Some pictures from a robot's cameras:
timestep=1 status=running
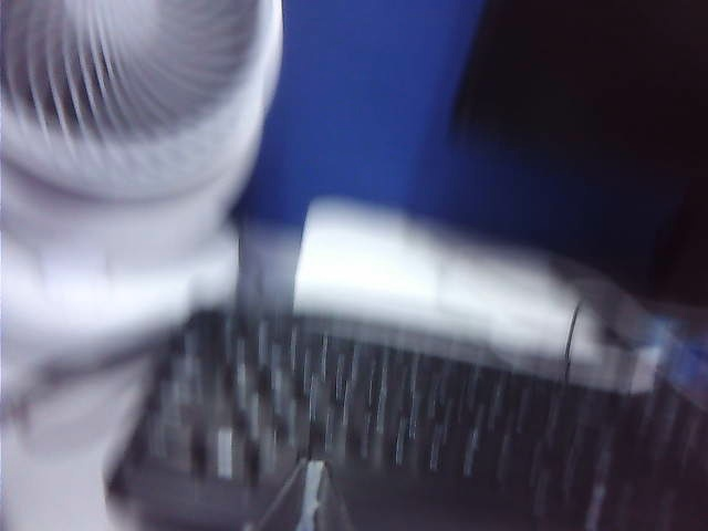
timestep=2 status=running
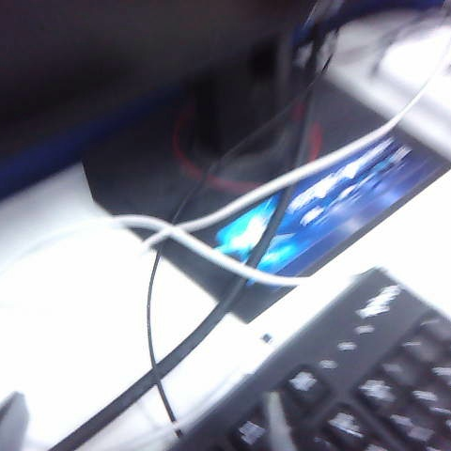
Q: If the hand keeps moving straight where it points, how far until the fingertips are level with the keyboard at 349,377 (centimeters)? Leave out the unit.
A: 9.6
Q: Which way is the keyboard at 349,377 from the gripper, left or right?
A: right
